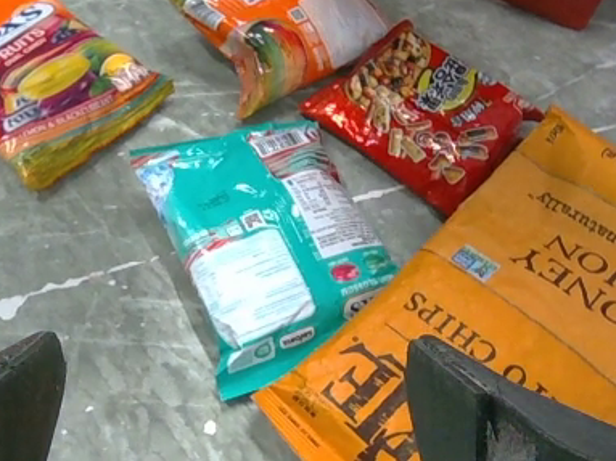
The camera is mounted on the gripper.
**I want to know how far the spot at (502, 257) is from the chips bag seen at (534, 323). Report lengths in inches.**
1.8 in

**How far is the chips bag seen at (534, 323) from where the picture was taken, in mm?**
349 mm

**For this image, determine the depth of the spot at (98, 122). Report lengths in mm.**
433 mm

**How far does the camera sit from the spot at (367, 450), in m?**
0.320 m

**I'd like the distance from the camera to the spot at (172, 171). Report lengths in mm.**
403 mm

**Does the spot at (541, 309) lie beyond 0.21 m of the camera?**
yes

